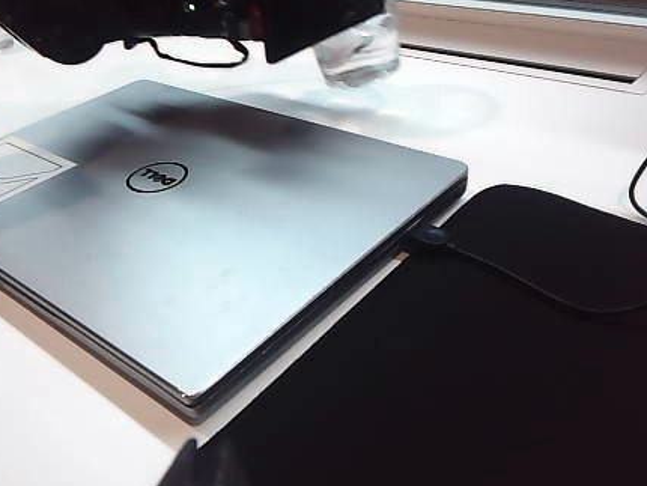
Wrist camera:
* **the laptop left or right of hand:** left
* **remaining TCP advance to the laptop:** 26.0 cm
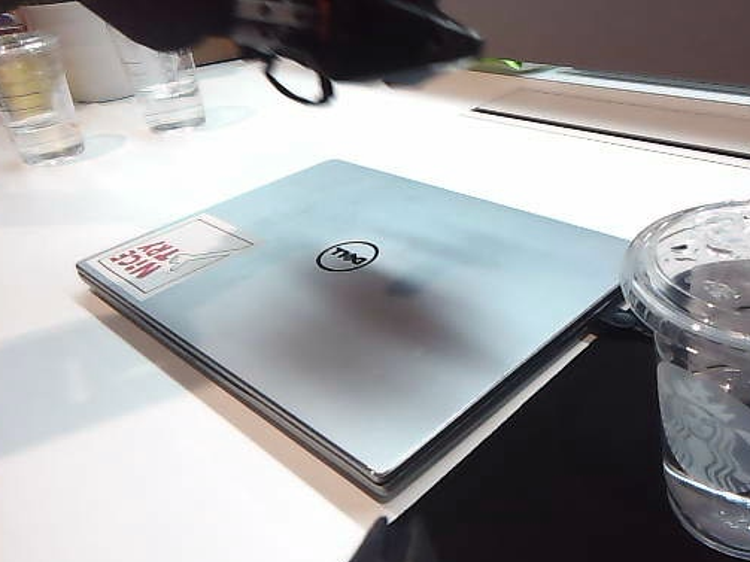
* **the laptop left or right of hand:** left
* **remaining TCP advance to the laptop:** 25.9 cm
